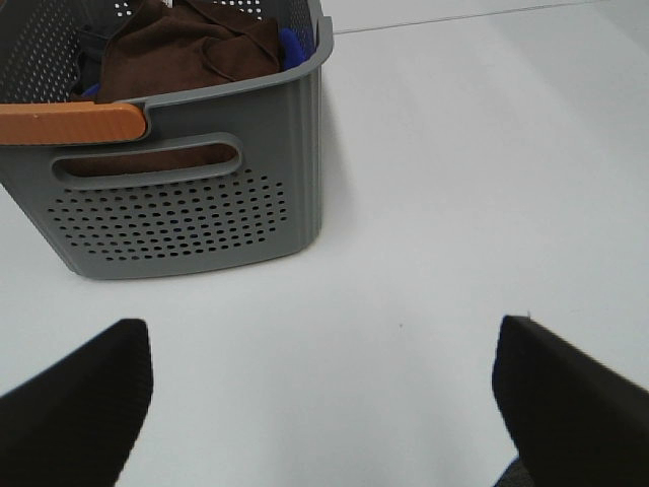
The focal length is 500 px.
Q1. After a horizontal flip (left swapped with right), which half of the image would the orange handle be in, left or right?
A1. Right

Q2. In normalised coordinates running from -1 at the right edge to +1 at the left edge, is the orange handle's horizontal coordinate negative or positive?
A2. Positive

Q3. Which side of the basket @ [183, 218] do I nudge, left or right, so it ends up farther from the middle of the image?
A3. Right

